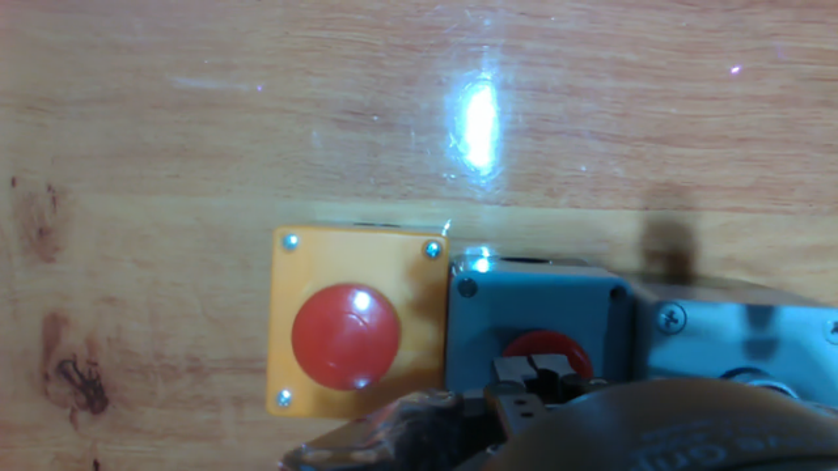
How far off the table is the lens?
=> 30.1 cm
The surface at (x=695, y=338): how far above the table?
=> 8.6 cm
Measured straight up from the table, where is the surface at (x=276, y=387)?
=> 6.4 cm
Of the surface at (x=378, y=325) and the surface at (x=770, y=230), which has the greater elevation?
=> The surface at (x=378, y=325)
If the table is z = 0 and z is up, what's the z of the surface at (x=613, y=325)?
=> 6.9 cm
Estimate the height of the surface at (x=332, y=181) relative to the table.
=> 0.0 cm
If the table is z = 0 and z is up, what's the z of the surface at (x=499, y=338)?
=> 7.1 cm
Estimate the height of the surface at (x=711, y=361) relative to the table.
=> 8.6 cm
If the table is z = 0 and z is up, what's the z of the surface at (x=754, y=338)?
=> 8.6 cm
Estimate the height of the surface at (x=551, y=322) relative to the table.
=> 7.0 cm
